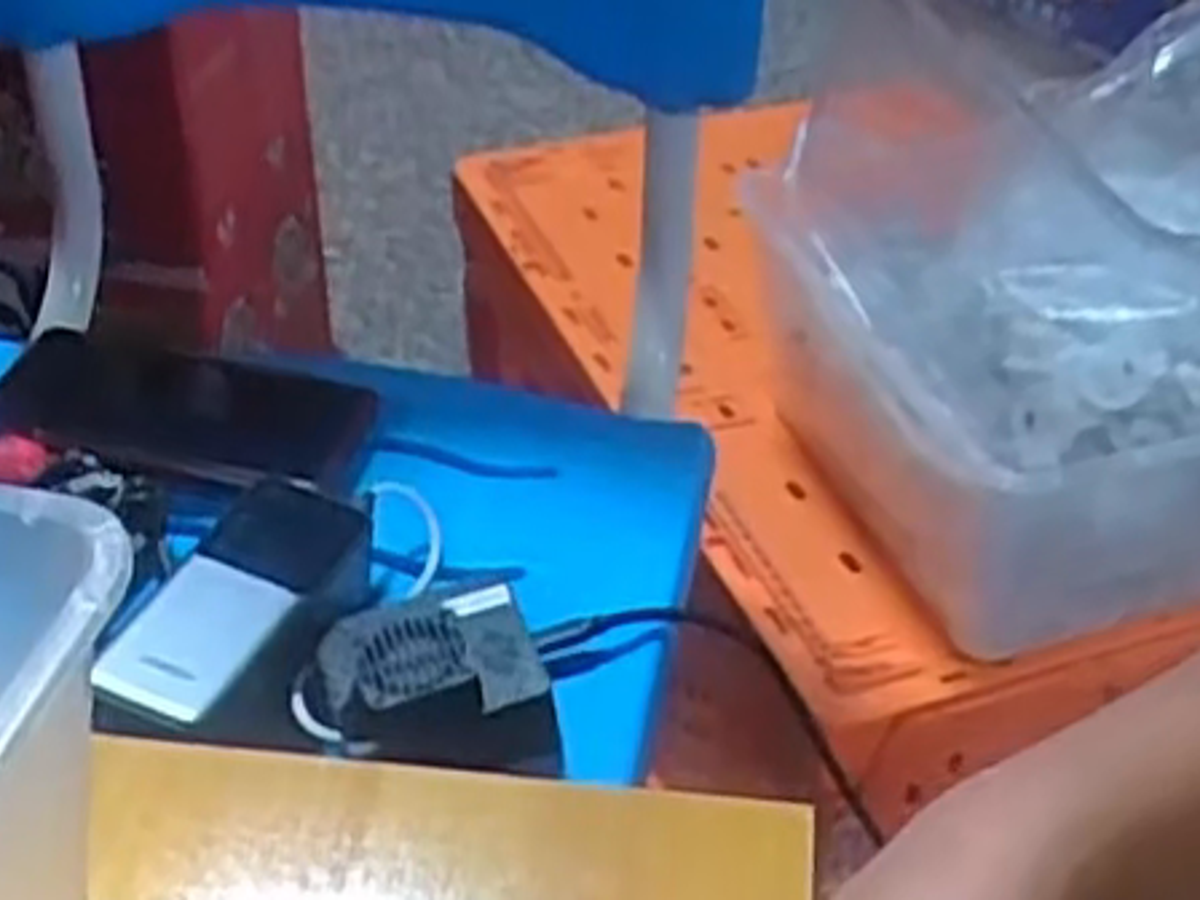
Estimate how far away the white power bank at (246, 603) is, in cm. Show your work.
Endpoints: (341, 501), (152, 715)
Physical size ~ 10.8 cm
Size in pixels = sqrt((341 - 152)**2 + (715 - 501)**2) = 286 px
Focal length ~ 1650 px
Distance = focal length * physical size / size in pixels = 1650 * 10.8 / 286 = 62.3 cm
